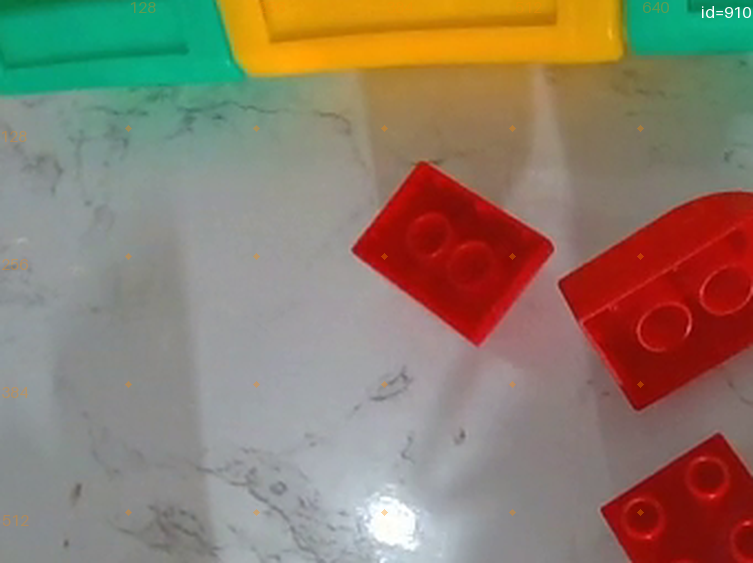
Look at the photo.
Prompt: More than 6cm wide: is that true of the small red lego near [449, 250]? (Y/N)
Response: N

